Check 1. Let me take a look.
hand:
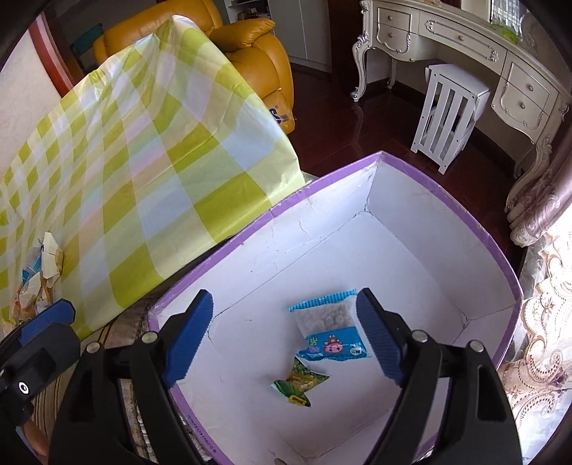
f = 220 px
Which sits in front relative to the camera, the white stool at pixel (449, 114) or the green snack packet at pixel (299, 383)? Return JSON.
{"estimate": "green snack packet"}
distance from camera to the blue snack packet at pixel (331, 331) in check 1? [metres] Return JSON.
{"estimate_m": 0.210}
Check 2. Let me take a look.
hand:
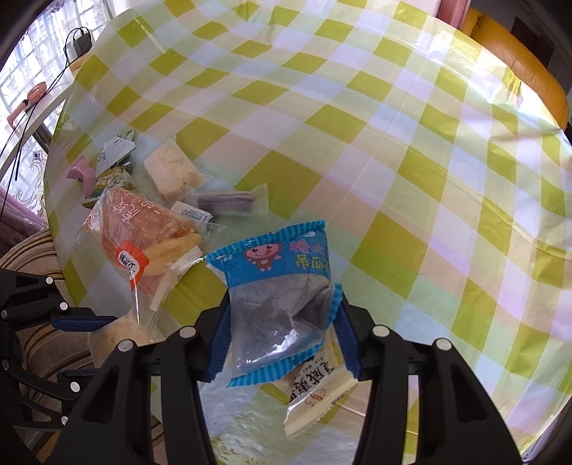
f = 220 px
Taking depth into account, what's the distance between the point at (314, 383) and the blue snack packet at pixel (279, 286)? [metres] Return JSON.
{"estimate_m": 0.054}
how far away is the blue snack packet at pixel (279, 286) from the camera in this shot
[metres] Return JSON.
{"estimate_m": 0.101}
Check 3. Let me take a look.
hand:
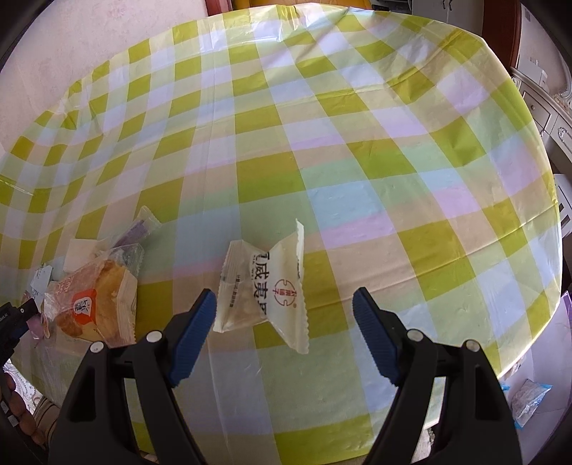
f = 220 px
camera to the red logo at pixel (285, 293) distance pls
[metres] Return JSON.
{"estimate_m": 0.098}
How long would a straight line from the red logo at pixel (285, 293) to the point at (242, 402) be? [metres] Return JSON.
{"estimate_m": 0.076}
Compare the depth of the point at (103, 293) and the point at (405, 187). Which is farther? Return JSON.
{"estimate": "point at (405, 187)"}
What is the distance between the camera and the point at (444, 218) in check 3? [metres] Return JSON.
{"estimate_m": 0.151}
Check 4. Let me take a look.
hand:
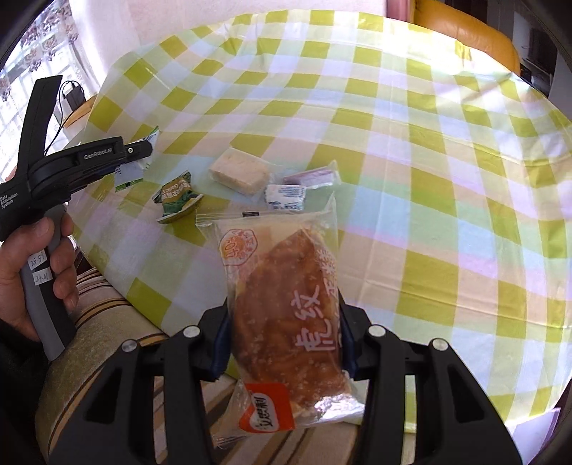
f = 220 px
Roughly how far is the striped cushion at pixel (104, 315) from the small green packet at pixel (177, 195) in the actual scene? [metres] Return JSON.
{"estimate_m": 0.139}
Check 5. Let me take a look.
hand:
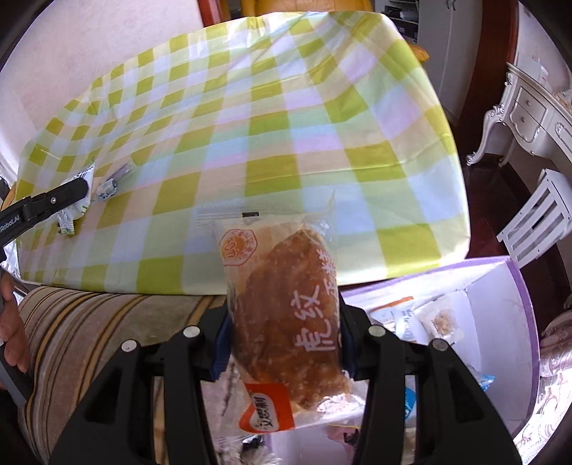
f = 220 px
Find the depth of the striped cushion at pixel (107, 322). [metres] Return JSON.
{"estimate_m": 0.124}
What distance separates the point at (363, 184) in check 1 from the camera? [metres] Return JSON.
{"estimate_m": 0.246}
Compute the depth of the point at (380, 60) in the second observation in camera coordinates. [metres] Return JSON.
{"estimate_m": 0.247}
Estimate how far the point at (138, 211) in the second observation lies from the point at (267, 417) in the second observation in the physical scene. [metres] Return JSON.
{"estimate_m": 0.163}
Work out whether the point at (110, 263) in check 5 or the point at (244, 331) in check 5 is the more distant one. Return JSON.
{"estimate": "point at (110, 263) in check 5"}
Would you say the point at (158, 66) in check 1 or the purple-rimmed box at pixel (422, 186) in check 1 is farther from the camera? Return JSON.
{"estimate": "point at (158, 66) in check 1"}
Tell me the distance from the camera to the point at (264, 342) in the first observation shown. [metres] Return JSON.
{"estimate_m": 0.244}
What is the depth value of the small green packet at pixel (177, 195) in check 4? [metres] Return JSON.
{"estimate_m": 0.201}
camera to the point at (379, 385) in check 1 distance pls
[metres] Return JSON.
{"estimate_m": 0.198}
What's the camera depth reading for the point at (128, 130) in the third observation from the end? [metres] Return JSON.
{"estimate_m": 0.288}
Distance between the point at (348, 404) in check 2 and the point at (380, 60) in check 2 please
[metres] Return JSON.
{"estimate_m": 0.436}
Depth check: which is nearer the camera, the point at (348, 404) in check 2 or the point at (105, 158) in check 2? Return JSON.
{"estimate": "point at (348, 404) in check 2"}
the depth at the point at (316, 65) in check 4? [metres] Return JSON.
{"estimate_m": 0.347}
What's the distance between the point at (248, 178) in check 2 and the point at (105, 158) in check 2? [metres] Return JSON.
{"estimate_m": 0.170}
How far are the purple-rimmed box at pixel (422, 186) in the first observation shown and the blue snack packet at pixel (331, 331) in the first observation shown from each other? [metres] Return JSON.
{"estimate_m": 0.183}
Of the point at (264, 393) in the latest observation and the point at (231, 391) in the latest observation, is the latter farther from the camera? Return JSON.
{"estimate": true}
